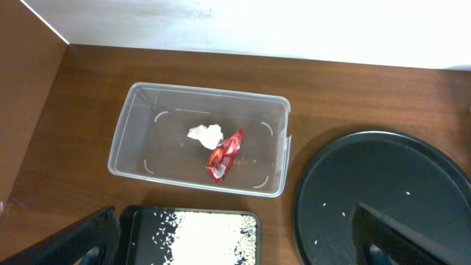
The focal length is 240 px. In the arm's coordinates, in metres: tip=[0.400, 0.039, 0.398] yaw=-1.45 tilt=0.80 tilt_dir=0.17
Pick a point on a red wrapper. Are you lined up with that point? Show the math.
Red wrapper: at (223, 155)
Spot straight below the gripper: (245, 217)
Offset right in the image: about -0.044 m
Offset up in the image: about 0.120 m
Image right, in the arm's axes = (cos(yaw), sin(yaw)) = (cos(-1.45), sin(-1.45)) = (0.121, -0.993)
Image up, in the arm's axes = (-sin(yaw), cos(yaw)) = (0.993, 0.121)
Move = offset right * image right + offset up * image up = -0.044 * (0.121, -0.993) + 0.120 * (0.993, 0.121) = (0.114, 0.058) m
New position = tip + move = (0.400, 0.039) + (0.114, 0.058) = (0.514, 0.097) m
Length of the move = sqrt(0.114^2 + 0.058^2) = 0.128 m
Lined up (within 0.02 m)? 0.128 >= 0.02, so no
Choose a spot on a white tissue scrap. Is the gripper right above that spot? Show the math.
White tissue scrap: at (208, 135)
Spot straight below the gripper: (245, 217)
Offset right in the image: about -0.075 m
Offset up in the image: about 0.161 m
Image right, in the arm's axes = (cos(yaw), sin(yaw)) = (cos(-1.45), sin(-1.45)) = (0.121, -0.993)
Image up, in the arm's axes = (-sin(yaw), cos(yaw)) = (0.993, 0.121)
Move = offset right * image right + offset up * image up = -0.075 * (0.121, -0.993) + 0.161 * (0.993, 0.121) = (0.151, 0.094) m
New position = tip + move = (0.400, 0.039) + (0.151, 0.094) = (0.551, 0.133) m
Length of the move = sqrt(0.151^2 + 0.094^2) = 0.178 m
Lined up (within 0.02 m)? 0.178 >= 0.02, so no
